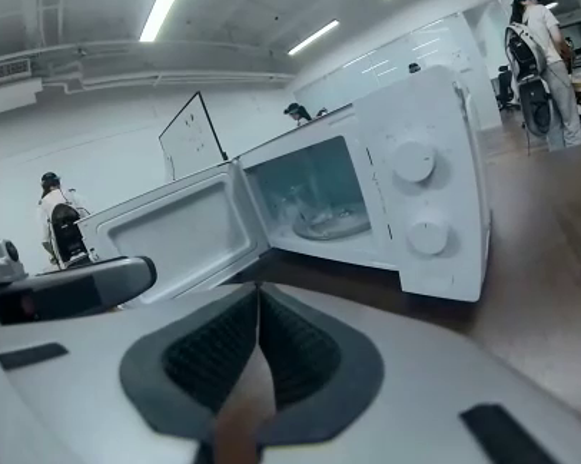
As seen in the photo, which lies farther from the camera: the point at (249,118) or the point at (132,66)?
point at (249,118)
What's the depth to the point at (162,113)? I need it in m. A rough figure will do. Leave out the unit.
2.9
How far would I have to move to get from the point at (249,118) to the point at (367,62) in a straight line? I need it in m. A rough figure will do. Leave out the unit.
3.0
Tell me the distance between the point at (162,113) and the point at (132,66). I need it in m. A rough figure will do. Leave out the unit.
0.9
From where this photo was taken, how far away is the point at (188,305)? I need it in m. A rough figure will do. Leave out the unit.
0.1
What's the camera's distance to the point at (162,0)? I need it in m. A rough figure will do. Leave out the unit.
1.1
